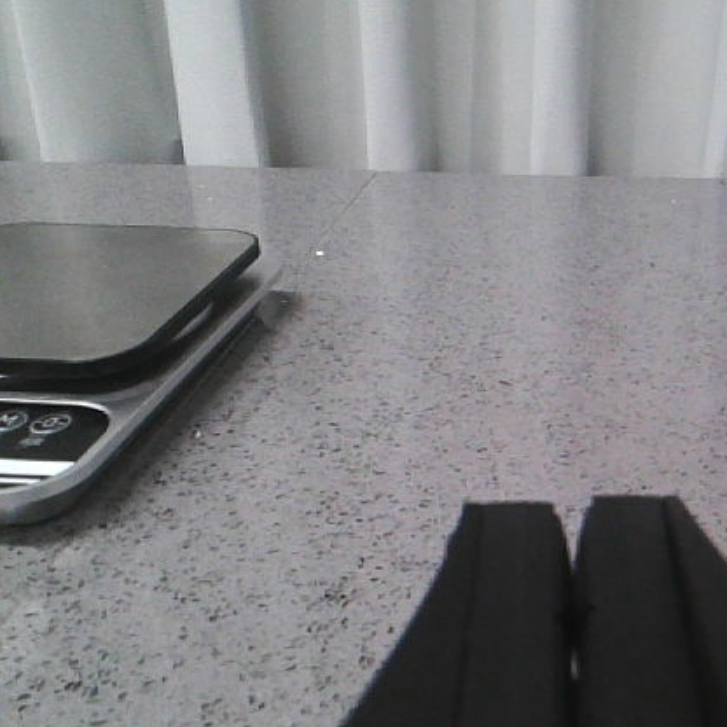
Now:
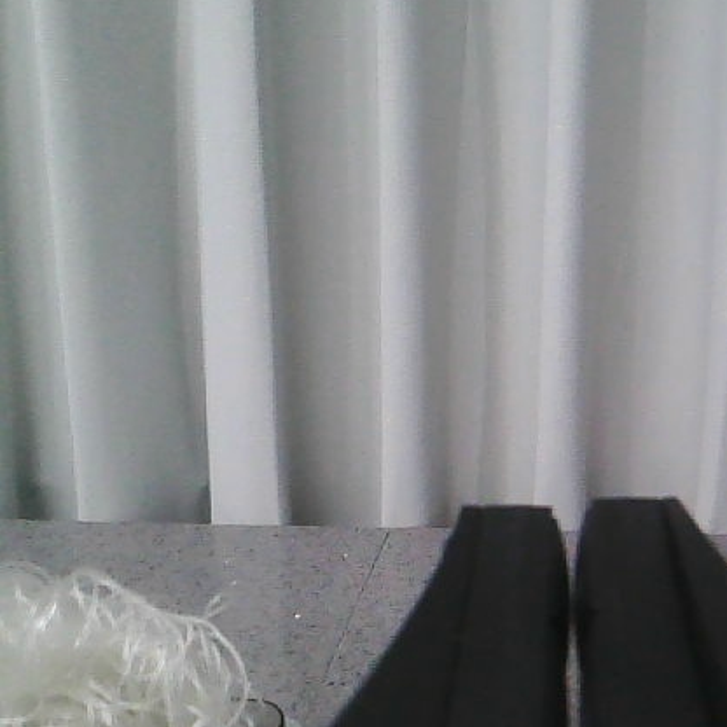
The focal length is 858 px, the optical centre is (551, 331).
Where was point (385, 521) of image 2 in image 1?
[371, 168]
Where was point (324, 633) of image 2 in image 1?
[307, 233]
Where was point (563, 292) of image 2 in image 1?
out of view
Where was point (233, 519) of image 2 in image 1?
[208, 165]
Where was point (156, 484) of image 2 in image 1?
[122, 128]
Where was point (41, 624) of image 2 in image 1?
out of view
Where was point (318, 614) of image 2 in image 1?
[301, 222]
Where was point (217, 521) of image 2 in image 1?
[191, 168]
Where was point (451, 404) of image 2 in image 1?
[439, 35]
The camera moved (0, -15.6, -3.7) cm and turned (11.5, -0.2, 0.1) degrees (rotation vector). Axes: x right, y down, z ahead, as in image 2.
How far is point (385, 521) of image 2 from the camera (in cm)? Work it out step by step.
In image 1: (371, 168)
Lens distortion: small
Corrected for the turn = (371, 168) rotated by (-11.5, 0.2, -0.1) degrees = (377, 342)
Disparity in y = 342 − 521 = -179 px
Pixels from centre = 342 − 331 = 11 px
Depth = (focal length × move down − pixels from centre × move ahead) / disparity = (858 × (-15.6) − 11 × (-3.7)) / (-179) = (-13384.8 − (-40.7)) / (-179) = -13344.1 / (-179) = 74.5 cm
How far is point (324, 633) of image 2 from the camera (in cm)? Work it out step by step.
In image 1: (307, 233)
Lens distortion: small
Corrected for the turn = (307, 233) rotated by (-11.5, 0.2, -0.1) degrees = (311, 406)
Disparity in y = 406 − 633 = -227 px
Pixels from centre = 406 − 331 = 75 px
Depth = (focal length × move down − pixels from centre × move ahead) / disparity = (858 × (-15.6) − 75 × (-3.7)) / (-227) = (-13384.8 − (-277.5)) / (-227) = -13107.3 / (-227) = 57.7 cm
